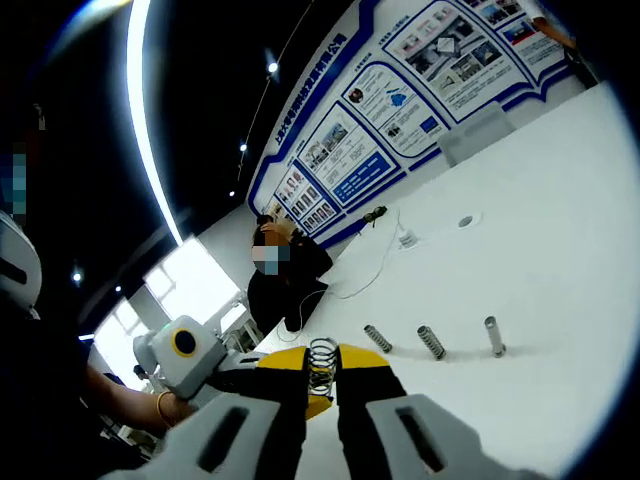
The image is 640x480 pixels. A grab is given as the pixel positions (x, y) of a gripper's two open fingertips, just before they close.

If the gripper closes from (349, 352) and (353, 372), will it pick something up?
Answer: No

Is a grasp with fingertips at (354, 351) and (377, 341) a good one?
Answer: No

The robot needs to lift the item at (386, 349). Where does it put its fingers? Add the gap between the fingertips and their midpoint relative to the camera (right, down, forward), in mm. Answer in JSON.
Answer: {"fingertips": [[369, 345], [387, 332]], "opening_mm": 34, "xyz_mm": [82, 138, 286]}

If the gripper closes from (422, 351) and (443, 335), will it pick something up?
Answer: Yes

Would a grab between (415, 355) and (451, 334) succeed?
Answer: Yes

